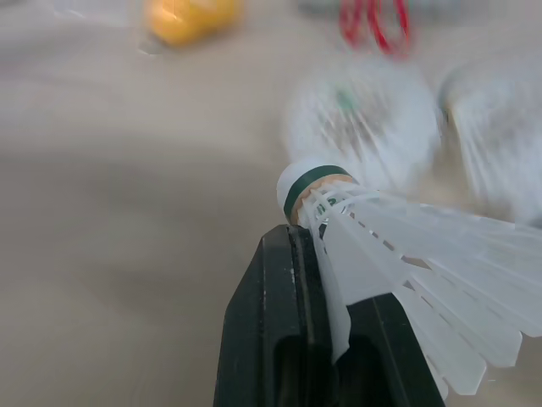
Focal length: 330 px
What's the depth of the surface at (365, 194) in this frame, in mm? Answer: 94 mm
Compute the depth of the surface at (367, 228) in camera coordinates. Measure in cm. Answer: 8.4 cm
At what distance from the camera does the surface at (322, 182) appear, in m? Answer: 0.102 m
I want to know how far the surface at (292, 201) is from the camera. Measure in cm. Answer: 10.4 cm
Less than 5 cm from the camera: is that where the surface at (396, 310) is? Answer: no
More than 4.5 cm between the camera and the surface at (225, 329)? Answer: yes
